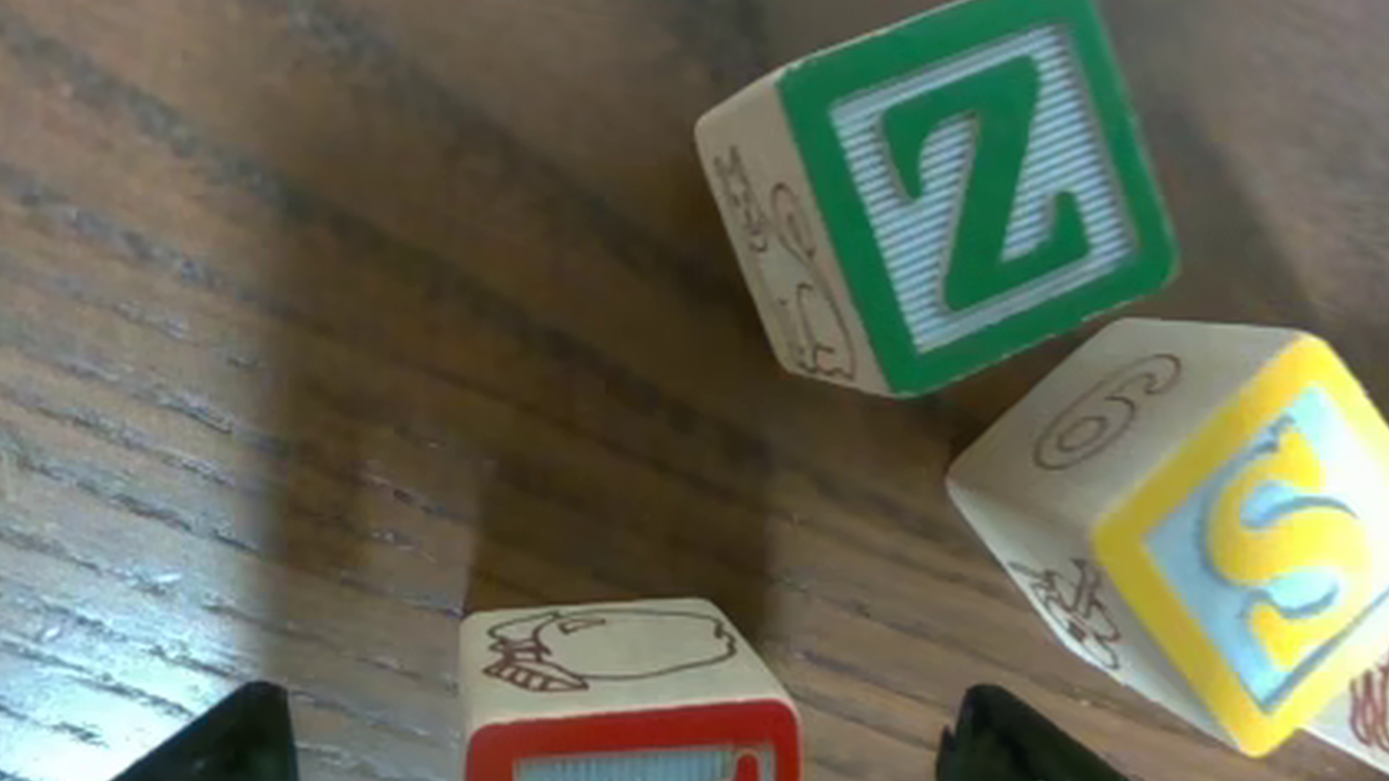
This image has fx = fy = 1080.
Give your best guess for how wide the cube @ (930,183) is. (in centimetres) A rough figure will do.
The estimated width of the cube @ (930,183) is 4 centimeters.

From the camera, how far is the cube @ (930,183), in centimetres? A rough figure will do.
The camera depth at the cube @ (930,183) is 9 centimeters.

